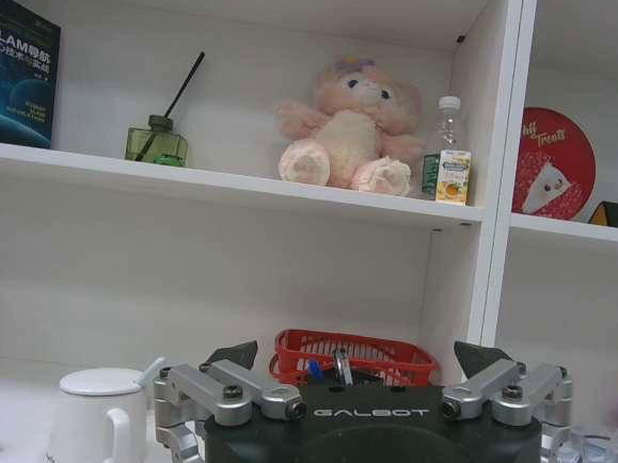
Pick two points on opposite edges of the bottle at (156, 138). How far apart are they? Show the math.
Physical size ≈ 9.9 cm
Edge pixels: (128, 135), (187, 143)
Apparent size = √((187 − 128)² + (143 − 135)²) = 60 px
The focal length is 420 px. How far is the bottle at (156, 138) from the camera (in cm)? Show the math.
Distance from the camera = focal length × physical size / apparent size = 420 × 9.9 / 60 = 69.3 cm
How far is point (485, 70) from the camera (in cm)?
60.9
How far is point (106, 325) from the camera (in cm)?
75.8
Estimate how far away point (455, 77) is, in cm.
75.5
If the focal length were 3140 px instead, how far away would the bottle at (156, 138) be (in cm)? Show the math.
Distance from the camera = focal length × physical size / apparent size = 3140 × 9.9 / 60 = 518.1 cm
